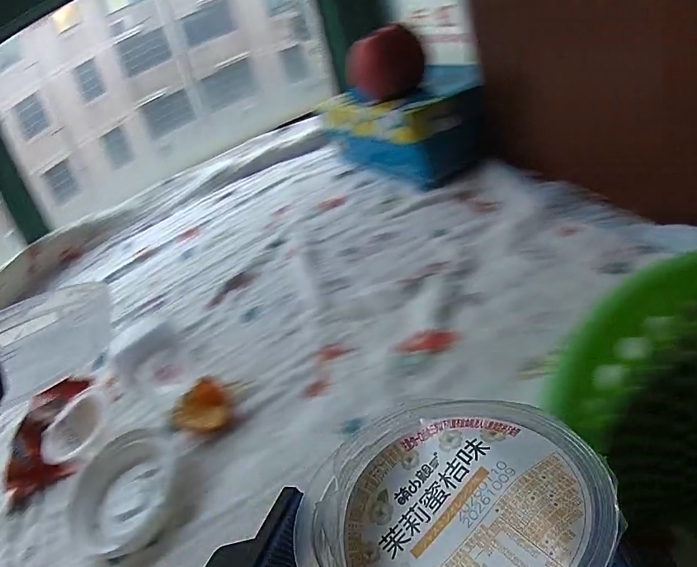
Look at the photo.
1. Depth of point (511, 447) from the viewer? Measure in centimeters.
10.5 centimeters.
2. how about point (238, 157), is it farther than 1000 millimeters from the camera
No.
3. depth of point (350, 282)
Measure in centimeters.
40.9 centimeters.
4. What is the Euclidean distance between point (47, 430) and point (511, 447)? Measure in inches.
14.3 inches.
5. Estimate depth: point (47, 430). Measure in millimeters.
334 millimeters.
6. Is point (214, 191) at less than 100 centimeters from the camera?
Yes.
